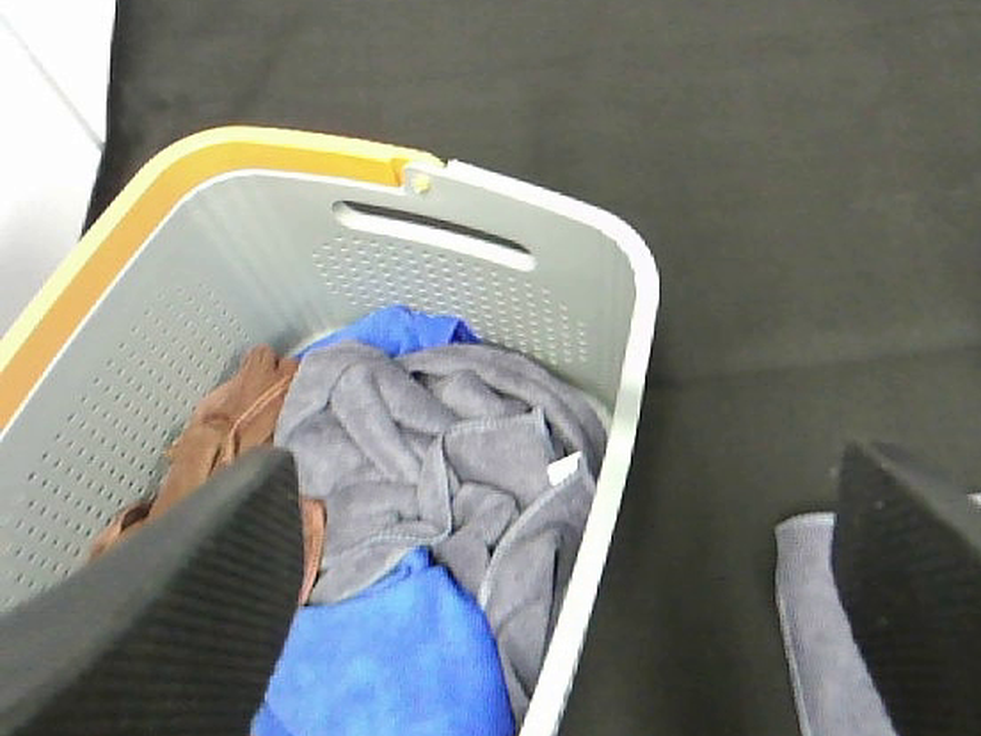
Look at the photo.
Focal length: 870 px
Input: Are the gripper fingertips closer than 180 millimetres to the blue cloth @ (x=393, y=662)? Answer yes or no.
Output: No
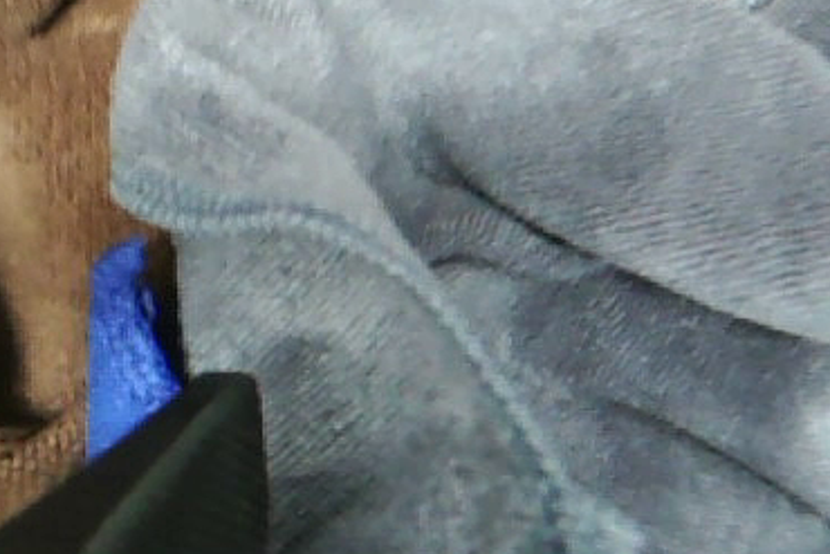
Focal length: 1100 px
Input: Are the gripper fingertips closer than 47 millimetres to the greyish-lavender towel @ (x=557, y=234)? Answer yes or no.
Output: No
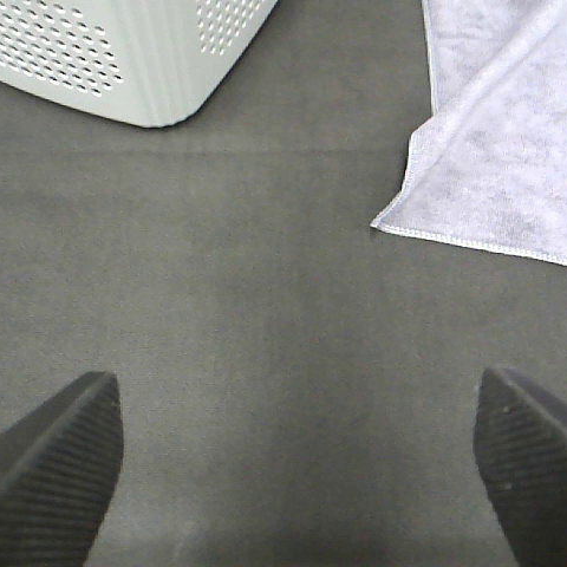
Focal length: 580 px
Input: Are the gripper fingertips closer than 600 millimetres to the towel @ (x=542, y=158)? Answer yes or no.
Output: Yes
